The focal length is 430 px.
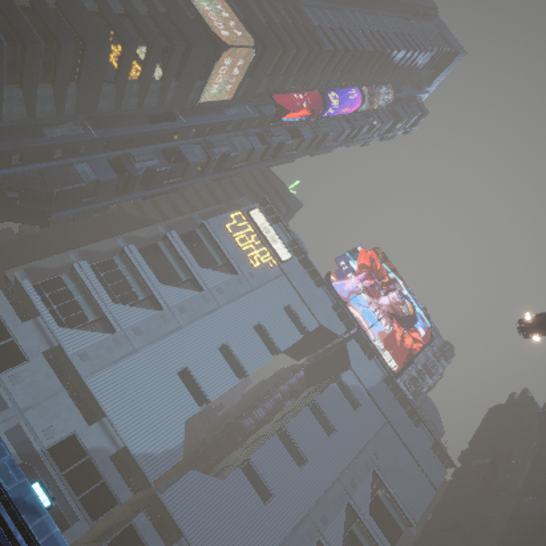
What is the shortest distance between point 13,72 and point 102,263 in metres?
19.7

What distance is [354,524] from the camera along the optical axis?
1928 inches

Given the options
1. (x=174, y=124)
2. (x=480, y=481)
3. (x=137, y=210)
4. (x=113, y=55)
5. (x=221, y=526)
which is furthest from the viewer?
(x=137, y=210)

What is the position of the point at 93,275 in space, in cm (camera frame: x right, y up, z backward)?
(-1963, -50, -4872)

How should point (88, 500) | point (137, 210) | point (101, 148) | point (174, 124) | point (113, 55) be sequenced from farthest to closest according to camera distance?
1. point (137, 210)
2. point (174, 124)
3. point (101, 148)
4. point (113, 55)
5. point (88, 500)

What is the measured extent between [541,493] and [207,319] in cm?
5100

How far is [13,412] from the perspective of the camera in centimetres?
3872

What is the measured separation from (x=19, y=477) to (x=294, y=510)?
3711 centimetres

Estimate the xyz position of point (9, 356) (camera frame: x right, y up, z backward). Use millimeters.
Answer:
(-24344, -7982, -41118)

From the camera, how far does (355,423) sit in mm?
55546

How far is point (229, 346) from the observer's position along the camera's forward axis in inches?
2069

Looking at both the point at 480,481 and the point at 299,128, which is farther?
the point at 299,128

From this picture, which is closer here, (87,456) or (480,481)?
(87,456)

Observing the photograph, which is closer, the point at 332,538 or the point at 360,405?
the point at 332,538

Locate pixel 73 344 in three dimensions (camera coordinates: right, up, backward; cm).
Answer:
(-1992, -742, -4410)

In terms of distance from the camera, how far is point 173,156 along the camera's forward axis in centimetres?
5656

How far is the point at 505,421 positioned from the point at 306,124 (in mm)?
62721

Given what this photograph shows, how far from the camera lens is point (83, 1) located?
4398 cm

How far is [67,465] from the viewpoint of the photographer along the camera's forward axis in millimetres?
38751

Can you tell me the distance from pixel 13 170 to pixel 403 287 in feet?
192

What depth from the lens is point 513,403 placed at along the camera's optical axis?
7385 cm

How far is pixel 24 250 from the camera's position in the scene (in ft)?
201

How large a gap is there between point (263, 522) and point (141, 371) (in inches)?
817
